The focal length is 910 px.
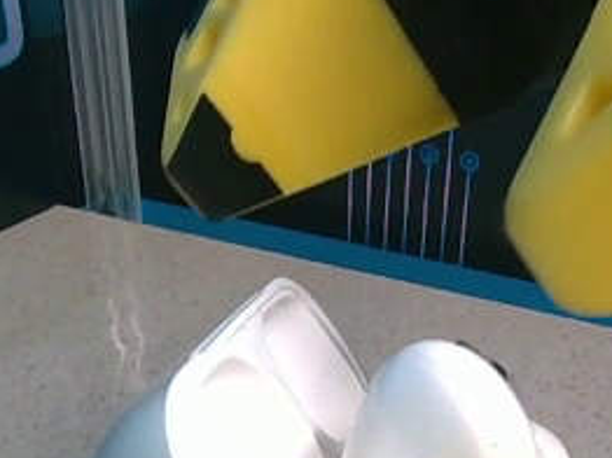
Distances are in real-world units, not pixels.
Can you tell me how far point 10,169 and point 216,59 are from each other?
723 millimetres

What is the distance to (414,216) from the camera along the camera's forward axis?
2.639 feet

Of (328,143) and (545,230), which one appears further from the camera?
(328,143)

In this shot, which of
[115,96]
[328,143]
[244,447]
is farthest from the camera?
[115,96]

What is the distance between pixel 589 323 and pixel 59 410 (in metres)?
0.387

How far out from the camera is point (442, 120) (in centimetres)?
19.1

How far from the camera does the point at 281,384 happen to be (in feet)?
0.266

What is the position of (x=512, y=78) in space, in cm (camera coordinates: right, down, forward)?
(4.6, -3.3, 19.9)

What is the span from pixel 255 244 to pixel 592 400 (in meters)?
0.378

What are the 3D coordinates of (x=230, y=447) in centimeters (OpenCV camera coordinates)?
(-0.5, 1.5, 6.5)

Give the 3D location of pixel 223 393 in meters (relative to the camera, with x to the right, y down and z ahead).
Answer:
(-0.006, 0.012, 0.069)

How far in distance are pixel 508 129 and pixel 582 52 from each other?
673 millimetres

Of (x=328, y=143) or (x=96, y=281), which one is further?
(x=96, y=281)

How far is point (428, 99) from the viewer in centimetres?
18.8

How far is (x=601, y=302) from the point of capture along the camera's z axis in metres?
0.083

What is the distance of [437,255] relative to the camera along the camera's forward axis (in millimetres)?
807

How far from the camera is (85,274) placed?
0.766m

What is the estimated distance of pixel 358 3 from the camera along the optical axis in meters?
0.179

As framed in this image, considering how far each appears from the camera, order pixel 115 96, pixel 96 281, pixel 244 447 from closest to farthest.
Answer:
pixel 244 447 < pixel 96 281 < pixel 115 96

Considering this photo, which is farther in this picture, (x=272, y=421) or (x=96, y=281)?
(x=96, y=281)

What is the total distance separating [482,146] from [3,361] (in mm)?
399

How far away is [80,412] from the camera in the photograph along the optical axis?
58.3 cm

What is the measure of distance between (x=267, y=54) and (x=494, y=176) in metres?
0.609
